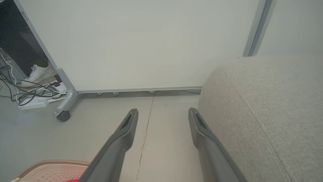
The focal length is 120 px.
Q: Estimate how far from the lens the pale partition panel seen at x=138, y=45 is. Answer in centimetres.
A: About 55.2 centimetres.
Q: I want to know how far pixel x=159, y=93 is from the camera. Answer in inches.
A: About 29.6 inches.
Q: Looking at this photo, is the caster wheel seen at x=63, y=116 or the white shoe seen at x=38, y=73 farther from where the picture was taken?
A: The white shoe.
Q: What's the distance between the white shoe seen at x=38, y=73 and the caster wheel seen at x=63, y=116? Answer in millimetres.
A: About 687 millimetres.
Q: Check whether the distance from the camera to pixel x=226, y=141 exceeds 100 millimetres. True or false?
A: True.
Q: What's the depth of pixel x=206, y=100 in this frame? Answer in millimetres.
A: About 327 millimetres.
